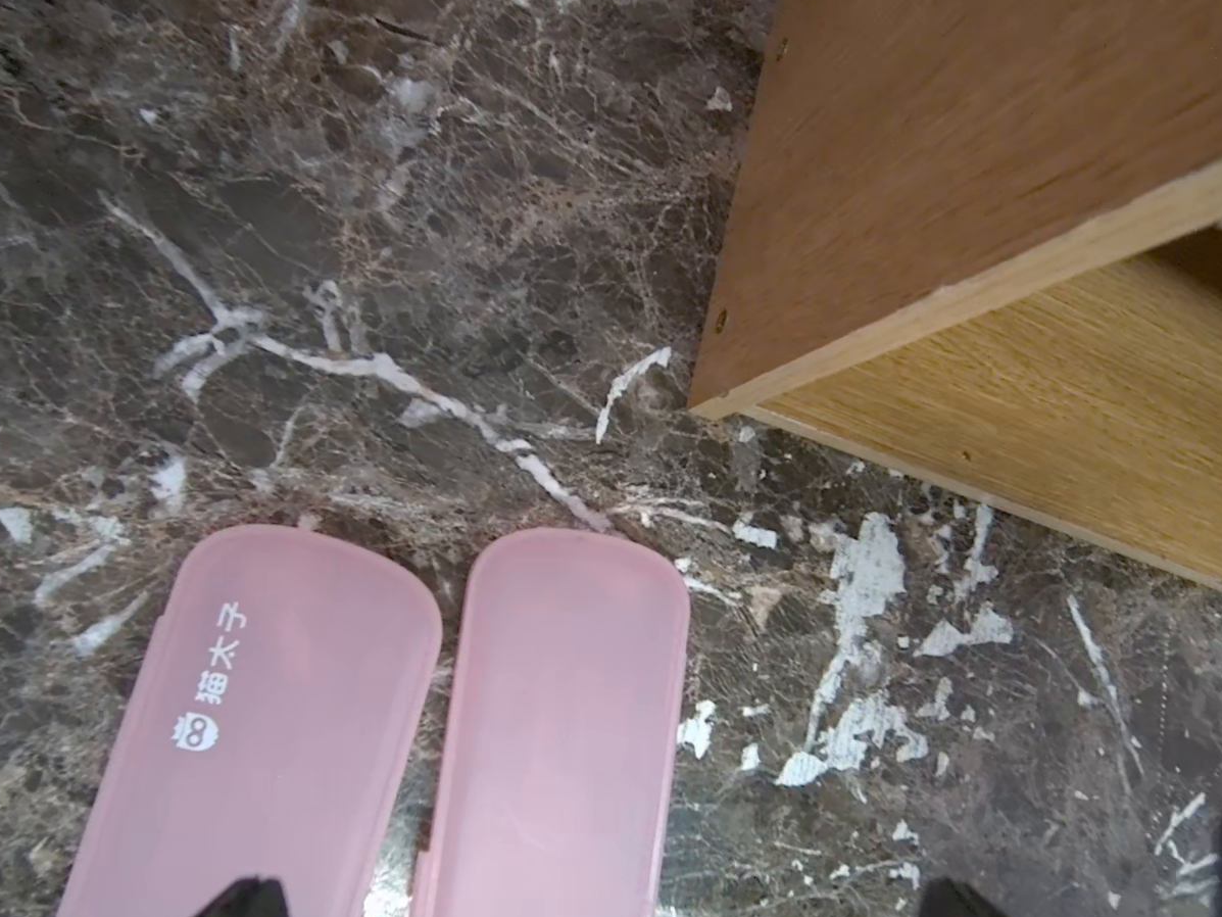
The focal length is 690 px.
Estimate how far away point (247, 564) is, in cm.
19.1
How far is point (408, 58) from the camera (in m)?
0.223
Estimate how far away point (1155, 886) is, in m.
0.304
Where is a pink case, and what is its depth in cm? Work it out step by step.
Position in the image: (542, 860)
Endpoints: (433, 831), (659, 859)
Size in the image = sqrt((659 - 433)^2 + (859 - 831)^2) = 228 px
True size: about 7.3 cm
Depth = focal length * true size / size in the image = 690 * 7.3 / 228 = 22.1 cm
